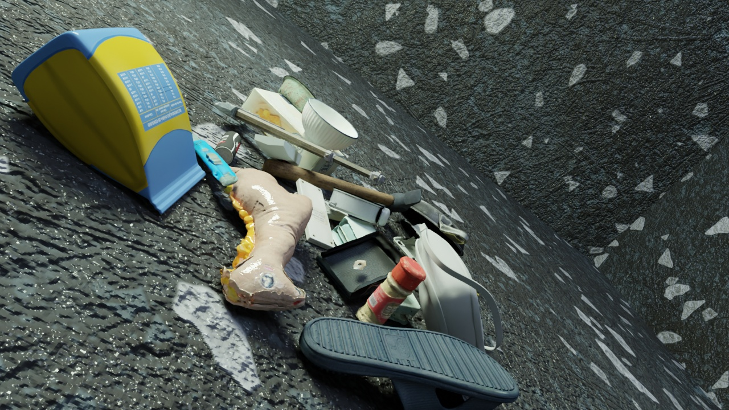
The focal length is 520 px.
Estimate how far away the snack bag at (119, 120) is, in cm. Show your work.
Opposite edges: (57, 35), (179, 198)
Actual size ~ 24.3 cm
Size in pixels = sqrt((179 - 57)**2 + (198 - 35)**2) = 204 px
Depth = focal length * actual size / size in pixels = 520 * 24.3 / 204 = 61.9 cm
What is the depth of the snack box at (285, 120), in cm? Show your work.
Opposite edges: (246, 98), (312, 166)
Actual size ~ 19.3 cm
Size in pixels = sqrt((312 - 246)**2 + (166 - 98)**2) = 95 px
Depth = focal length * actual size / size in pixels = 520 * 19.3 / 95 = 105.6 cm
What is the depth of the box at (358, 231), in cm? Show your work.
Opposite edges: (341, 219), (415, 313)
Actual size ~ 18.9 cm
Size in pixels = sqrt((415 - 341)**2 + (313 - 219)**2) = 120 px
Depth = focal length * actual size / size in pixels = 520 * 18.9 / 120 = 81.9 cm
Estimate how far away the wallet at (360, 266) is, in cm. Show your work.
Opposite edges: (337, 288), (391, 242)
Actual size ~ 10.5 cm
Size in pixels = sqrt((391 - 337)**2 + (288 - 242)**2) = 71 px
Depth = focal length * actual size / size in pixels = 520 * 10.5 / 71 = 76.9 cm
